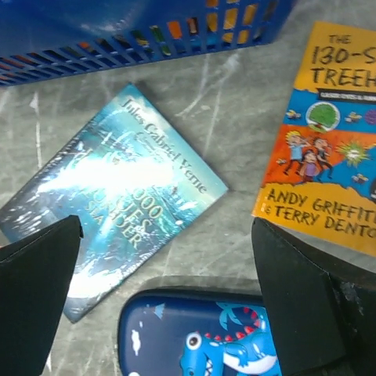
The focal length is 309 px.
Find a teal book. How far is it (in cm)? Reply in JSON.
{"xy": [114, 196], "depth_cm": 31.8}
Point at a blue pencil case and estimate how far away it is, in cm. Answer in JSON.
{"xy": [201, 337], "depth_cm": 28.3}
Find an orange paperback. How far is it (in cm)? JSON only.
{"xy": [350, 132], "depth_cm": 28.4}
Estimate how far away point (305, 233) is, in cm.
29.0
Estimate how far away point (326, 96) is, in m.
0.291
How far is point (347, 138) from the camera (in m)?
0.285
